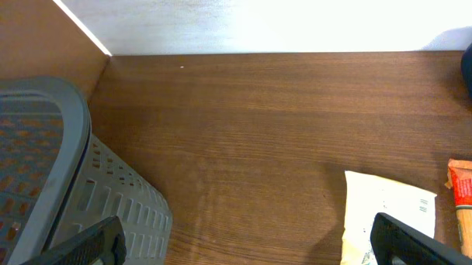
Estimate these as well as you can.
how far forward along the gripper's pointing direction is the grey perforated plastic basket at 64,204 relative to the finger tips
Give it in meters.
It's 0.057 m.

I need to line up with the pale snack bag at 378,194. How far sideways, in meters?
Approximately 0.181 m right.

How far across, left or right, is the grey perforated plastic basket at 64,204 from the jaws, in meters?
0.120 m left or so.

Would the gripper still be short of the pale snack bag at 378,194 after advancing 0.099 m in the direction it points?
Yes.

